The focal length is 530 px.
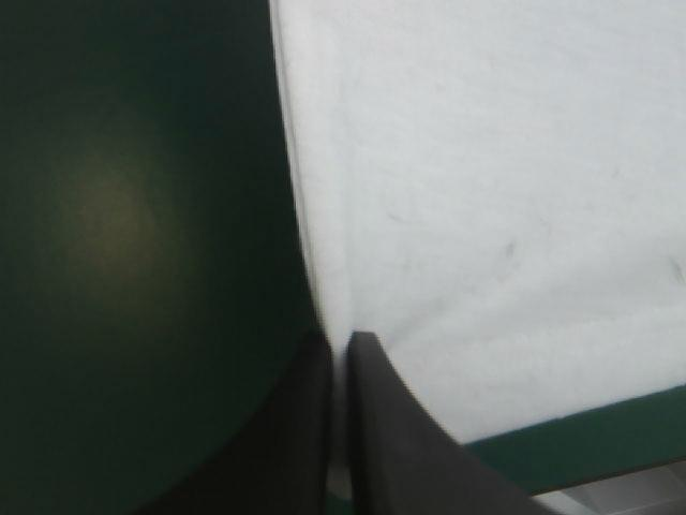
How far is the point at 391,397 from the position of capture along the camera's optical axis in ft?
0.29

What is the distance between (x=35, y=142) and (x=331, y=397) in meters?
0.15

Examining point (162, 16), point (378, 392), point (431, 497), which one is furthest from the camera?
point (162, 16)

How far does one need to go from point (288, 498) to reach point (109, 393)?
0.16 m

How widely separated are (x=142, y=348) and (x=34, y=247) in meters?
0.05

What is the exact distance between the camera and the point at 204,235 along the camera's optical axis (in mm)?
192

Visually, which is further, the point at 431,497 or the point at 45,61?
the point at 45,61

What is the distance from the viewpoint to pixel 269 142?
18.6 cm

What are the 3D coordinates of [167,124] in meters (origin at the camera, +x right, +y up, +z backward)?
(-0.059, 0.037, -0.185)

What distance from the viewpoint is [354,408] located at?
95mm

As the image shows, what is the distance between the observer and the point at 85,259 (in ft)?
0.64

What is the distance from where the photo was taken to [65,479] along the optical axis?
204 millimetres

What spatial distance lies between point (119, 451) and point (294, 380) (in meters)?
0.14

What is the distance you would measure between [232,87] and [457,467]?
14.9 centimetres

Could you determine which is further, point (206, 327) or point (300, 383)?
point (206, 327)

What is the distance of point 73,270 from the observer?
0.637 ft

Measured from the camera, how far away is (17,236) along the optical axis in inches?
7.56

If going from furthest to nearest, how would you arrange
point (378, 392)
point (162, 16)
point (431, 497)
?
point (162, 16) > point (378, 392) > point (431, 497)

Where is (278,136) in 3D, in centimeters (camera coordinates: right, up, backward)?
(-2.1, 3.3, -18.6)

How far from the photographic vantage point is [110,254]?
19.3cm

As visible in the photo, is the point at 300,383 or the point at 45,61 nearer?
the point at 300,383

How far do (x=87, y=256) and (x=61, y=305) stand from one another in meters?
0.02

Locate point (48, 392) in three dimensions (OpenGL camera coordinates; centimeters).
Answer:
(-10.8, -6.0, -19.9)
